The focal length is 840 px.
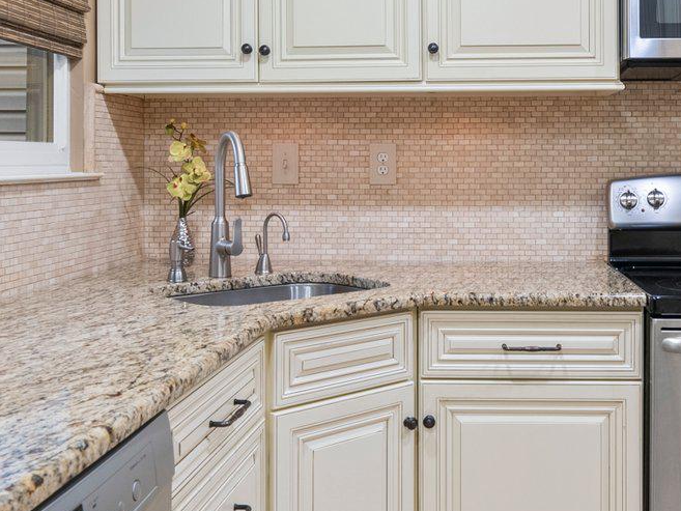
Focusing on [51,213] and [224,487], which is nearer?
[224,487]

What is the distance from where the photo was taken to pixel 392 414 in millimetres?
1948

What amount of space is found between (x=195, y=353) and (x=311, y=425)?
0.52 metres

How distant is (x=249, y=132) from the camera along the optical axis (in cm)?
255

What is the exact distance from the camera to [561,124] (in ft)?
7.83

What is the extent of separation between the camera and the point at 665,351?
1.84 m

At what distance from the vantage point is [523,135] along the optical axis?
2410 mm

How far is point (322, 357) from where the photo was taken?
182cm

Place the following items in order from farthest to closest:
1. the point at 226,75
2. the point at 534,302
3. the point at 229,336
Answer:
the point at 226,75 > the point at 534,302 > the point at 229,336

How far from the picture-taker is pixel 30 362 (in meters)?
1.36

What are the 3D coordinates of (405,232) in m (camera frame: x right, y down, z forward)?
(0.21, -0.07, 2.50)

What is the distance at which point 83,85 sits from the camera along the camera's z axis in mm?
2287

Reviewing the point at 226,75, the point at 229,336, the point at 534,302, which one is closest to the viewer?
the point at 229,336

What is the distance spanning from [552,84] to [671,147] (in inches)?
19.3

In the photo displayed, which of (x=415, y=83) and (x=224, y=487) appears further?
(x=415, y=83)

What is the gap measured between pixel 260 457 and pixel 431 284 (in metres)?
0.58

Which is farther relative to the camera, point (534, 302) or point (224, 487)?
point (534, 302)

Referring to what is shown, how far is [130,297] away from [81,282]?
1.07 ft

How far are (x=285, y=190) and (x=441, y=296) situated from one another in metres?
0.79

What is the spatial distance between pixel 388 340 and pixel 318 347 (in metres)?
0.19

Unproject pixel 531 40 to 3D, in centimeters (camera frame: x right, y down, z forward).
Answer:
(50, -56, 209)

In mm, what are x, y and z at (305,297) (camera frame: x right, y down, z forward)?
(-74, 97, 2152)

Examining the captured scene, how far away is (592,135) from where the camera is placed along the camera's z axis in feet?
7.79
